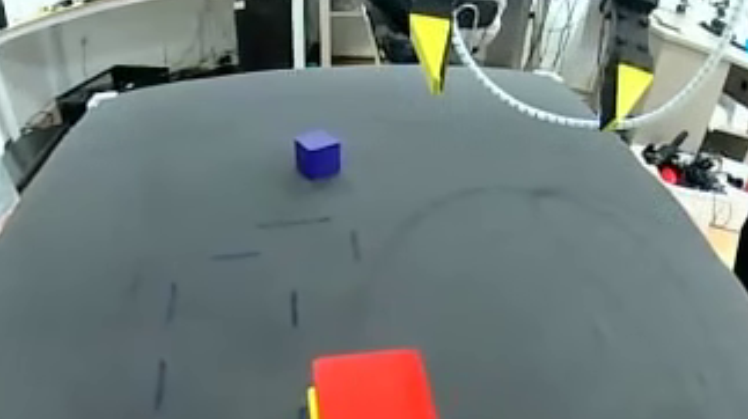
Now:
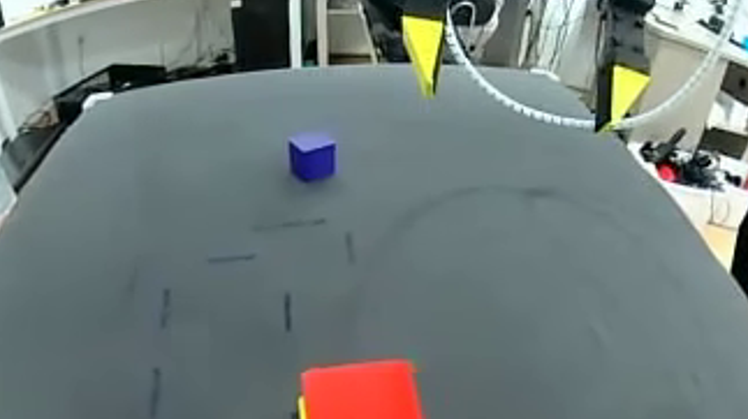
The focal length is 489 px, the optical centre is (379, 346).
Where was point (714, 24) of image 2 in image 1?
[716, 26]
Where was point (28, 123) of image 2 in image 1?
[31, 124]
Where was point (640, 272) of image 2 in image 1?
[644, 271]
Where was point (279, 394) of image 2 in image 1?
[285, 390]
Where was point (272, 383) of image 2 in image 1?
[278, 379]
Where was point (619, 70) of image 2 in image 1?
[624, 68]
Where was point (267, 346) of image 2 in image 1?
[273, 343]
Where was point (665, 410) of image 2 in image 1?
[670, 409]
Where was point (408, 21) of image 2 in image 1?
[417, 19]
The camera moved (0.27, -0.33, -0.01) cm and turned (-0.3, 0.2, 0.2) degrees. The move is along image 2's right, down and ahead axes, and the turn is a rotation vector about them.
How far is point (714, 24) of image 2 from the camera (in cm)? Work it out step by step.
Same point in image 1: (716, 26)
Lens distortion: too large to triangulate
Depth by eye ≈ 179.0 cm
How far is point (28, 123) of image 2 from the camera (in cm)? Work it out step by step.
Same point in image 1: (31, 124)
Lens distortion: too large to triangulate
Depth by eye ≈ 210.4 cm
